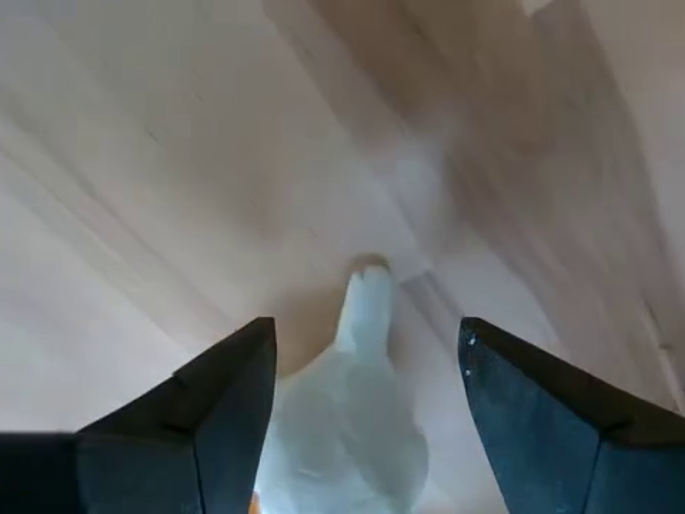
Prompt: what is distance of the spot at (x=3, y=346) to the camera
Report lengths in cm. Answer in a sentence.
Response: It's roughly 16.0 cm from the lens.

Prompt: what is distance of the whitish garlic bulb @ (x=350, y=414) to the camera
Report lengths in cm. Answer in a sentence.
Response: It's roughly 13.1 cm from the lens.

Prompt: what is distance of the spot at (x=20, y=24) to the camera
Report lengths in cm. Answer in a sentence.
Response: It's roughly 9.9 cm from the lens.

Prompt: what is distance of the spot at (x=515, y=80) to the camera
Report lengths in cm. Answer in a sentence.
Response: It's roughly 10.0 cm from the lens.

